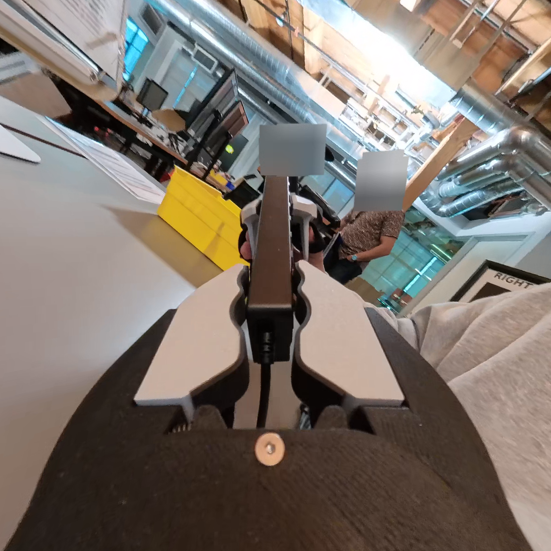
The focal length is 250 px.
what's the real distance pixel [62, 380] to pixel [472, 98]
10.5 feet
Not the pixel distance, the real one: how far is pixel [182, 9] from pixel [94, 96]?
22.9 feet
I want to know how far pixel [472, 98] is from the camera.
7.3 feet
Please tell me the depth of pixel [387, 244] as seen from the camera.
6.8 feet
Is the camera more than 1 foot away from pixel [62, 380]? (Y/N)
N
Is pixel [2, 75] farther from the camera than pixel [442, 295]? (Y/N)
N
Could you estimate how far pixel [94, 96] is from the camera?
1.2 feet
